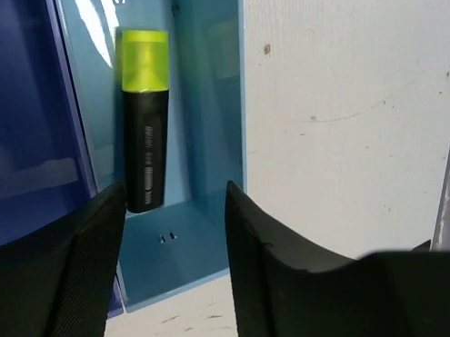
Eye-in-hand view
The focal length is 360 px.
1. Longest visible extent of the yellow highlighter?
~0.108m
2. width of the yellow highlighter?
~0.025m
